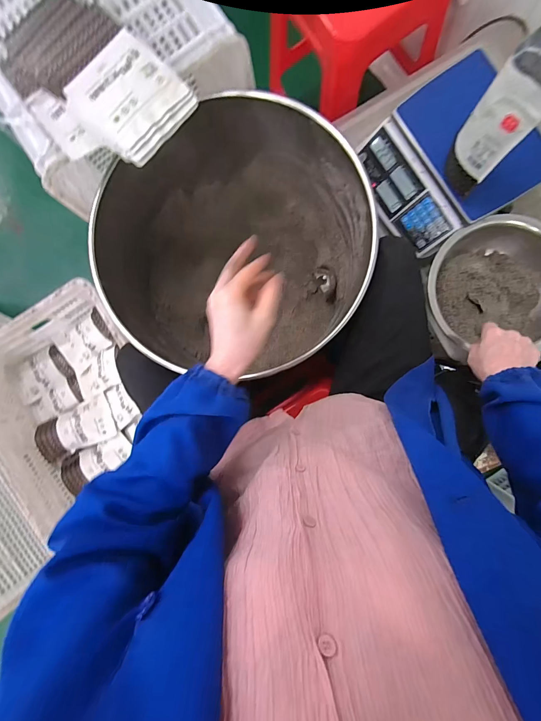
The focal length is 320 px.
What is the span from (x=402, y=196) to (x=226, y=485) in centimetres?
64.7

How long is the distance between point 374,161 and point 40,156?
63.1 cm

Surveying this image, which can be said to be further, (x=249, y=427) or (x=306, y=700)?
(x=249, y=427)

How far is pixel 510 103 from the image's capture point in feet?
1.359

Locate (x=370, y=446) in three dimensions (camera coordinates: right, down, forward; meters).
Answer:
(0.118, 0.103, 0.382)

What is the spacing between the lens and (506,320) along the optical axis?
26.39 inches

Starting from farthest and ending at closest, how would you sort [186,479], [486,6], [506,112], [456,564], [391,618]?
[486,6] > [506,112] > [186,479] > [456,564] > [391,618]

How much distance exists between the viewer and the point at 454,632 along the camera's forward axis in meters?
0.177

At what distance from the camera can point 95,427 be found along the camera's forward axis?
0.907m

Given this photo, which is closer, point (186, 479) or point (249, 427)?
point (186, 479)

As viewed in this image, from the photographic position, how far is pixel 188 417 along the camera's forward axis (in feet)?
1.149

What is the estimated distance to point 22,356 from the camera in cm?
94.1

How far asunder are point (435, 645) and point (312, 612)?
0.222ft

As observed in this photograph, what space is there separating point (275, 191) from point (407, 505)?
0.769m

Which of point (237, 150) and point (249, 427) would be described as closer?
point (249, 427)

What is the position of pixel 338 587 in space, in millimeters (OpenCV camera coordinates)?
(44, 147, 207)

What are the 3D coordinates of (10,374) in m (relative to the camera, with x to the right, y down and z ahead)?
(-0.758, 0.041, 0.937)

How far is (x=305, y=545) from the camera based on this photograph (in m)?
0.243

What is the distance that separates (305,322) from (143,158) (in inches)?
21.50

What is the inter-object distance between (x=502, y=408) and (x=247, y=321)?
1.233 feet

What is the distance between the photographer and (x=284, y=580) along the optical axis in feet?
0.711

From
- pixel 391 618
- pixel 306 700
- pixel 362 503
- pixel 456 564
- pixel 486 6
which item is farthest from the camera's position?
pixel 486 6

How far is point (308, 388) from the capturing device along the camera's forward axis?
0.694 m
